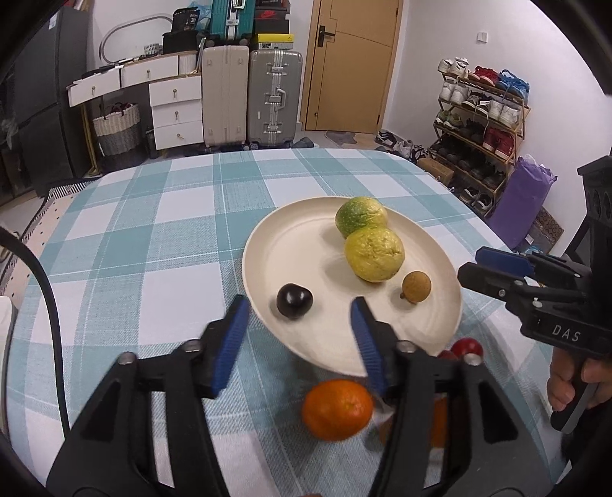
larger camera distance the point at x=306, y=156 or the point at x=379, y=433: The point at x=306, y=156
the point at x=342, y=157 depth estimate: 43.5 cm
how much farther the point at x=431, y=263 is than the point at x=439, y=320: 5.1 cm
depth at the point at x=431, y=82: 151.5 cm
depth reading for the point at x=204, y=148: 145.9 cm
